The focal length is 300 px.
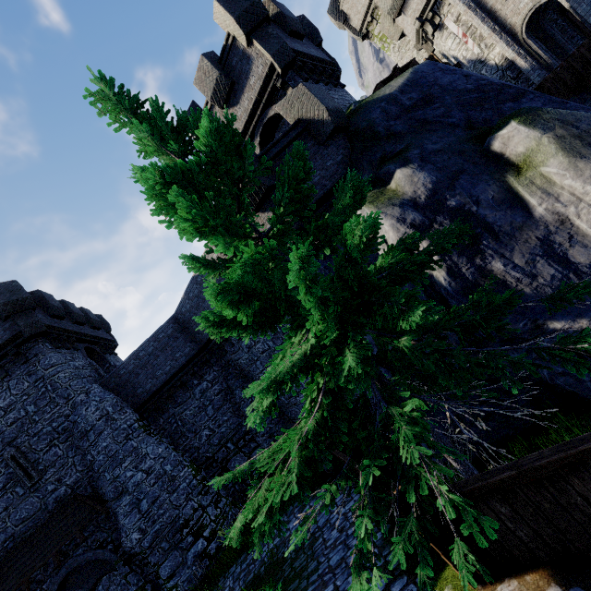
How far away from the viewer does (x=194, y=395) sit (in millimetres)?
17531

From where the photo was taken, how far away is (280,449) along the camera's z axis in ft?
15.7

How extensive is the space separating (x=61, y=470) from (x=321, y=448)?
16574 millimetres

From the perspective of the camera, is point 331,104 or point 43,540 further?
point 43,540

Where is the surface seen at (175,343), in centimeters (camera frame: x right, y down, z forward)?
(-697, 277, 1722)

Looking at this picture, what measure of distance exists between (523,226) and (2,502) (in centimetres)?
2266

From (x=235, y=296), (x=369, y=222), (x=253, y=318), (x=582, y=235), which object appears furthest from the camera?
(x=582, y=235)

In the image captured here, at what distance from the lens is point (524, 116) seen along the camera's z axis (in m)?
7.25

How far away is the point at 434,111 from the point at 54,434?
21279mm

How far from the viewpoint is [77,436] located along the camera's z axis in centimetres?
1444

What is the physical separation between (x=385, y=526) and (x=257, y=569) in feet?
33.4

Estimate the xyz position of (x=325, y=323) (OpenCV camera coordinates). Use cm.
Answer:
(42, 40, 415)

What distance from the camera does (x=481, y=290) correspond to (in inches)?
239

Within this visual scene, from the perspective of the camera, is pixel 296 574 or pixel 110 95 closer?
pixel 110 95

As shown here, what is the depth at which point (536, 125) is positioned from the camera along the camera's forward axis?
7.07 m

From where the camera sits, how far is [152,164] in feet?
15.7

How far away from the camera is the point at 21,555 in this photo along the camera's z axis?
12.8 m

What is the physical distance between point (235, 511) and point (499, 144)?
18.8 meters

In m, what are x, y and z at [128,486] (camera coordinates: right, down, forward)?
(-7.77, 8.89, 13.78)

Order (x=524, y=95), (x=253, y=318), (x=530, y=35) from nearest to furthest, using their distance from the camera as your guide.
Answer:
(x=253, y=318) → (x=524, y=95) → (x=530, y=35)

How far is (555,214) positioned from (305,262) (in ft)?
22.8

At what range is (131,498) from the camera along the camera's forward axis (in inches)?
538

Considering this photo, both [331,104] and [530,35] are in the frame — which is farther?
[530,35]
